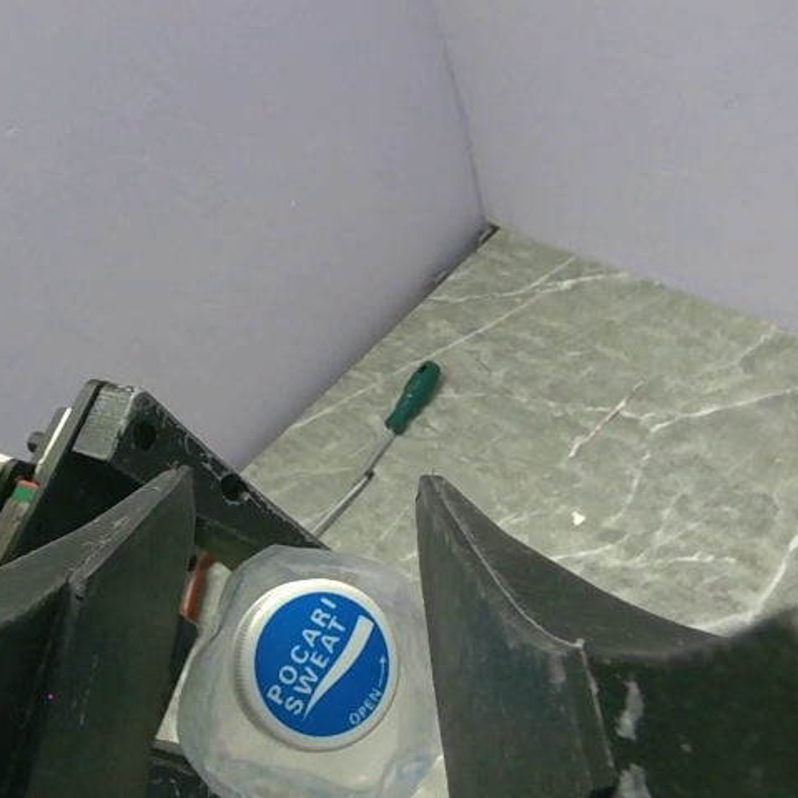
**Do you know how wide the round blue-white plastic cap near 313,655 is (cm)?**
Approximately 3.1 centimeters.

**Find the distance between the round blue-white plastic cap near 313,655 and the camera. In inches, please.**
Approximately 5.3 inches.

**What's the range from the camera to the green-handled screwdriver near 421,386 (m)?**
Approximately 0.762 meters.

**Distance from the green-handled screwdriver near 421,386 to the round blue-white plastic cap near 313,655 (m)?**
Approximately 0.638 meters.

